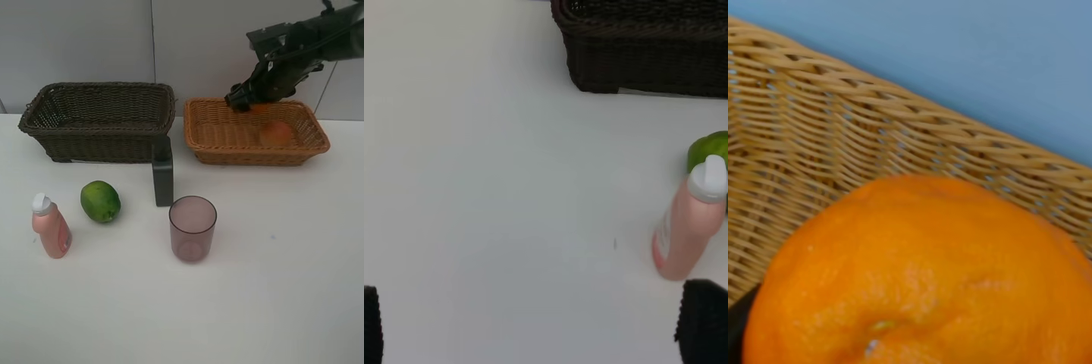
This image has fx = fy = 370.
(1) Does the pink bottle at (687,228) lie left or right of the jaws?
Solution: From what I can see, right.
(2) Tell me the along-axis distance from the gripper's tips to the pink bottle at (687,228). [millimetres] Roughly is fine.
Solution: Looks like 167 mm.
